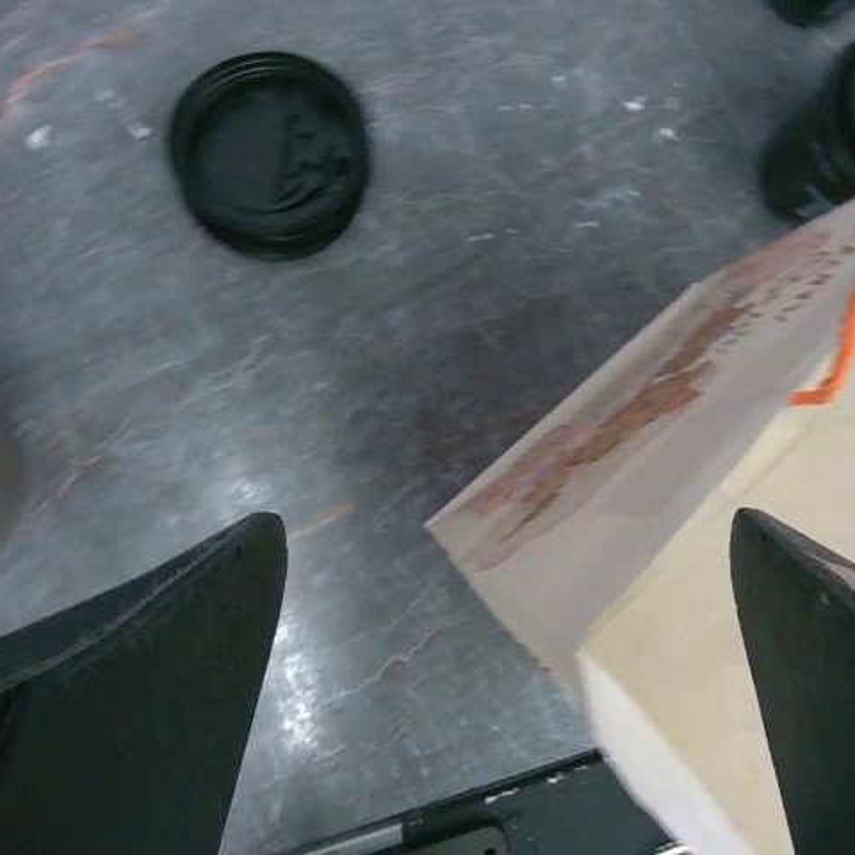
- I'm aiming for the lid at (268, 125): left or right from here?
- Left.
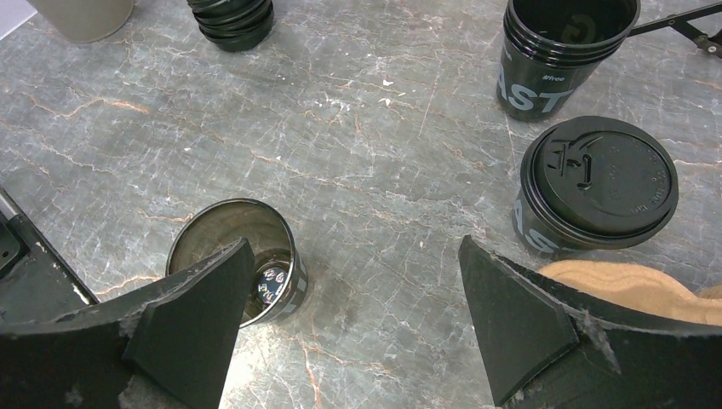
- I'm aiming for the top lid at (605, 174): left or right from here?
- Right.
